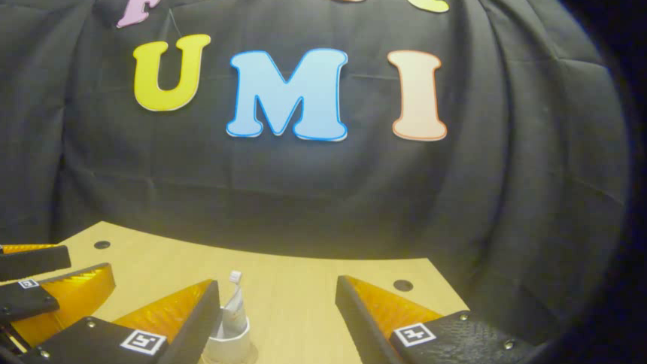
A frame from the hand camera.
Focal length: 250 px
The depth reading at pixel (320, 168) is 26 in.
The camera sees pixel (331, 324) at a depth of 15 in.
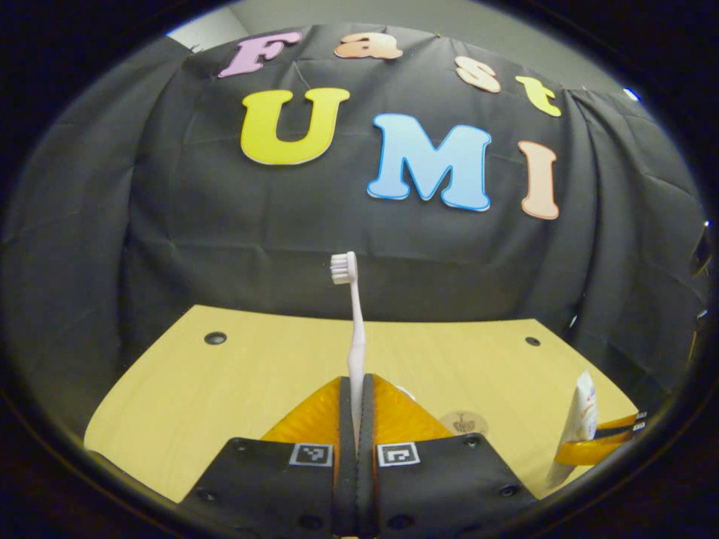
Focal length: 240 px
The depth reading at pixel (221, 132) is 20 in.
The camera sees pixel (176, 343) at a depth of 17 in.
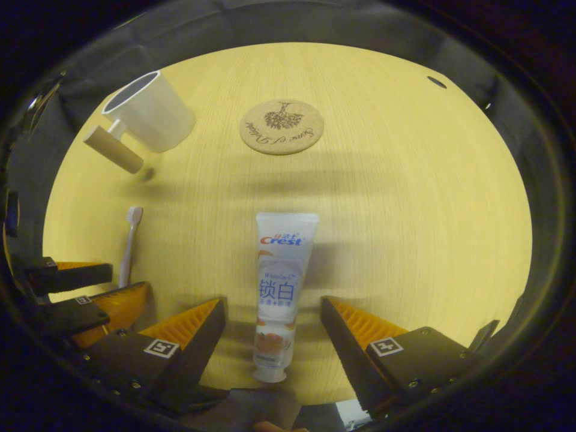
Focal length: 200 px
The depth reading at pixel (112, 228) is 6 in.
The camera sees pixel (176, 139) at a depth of 7 in.
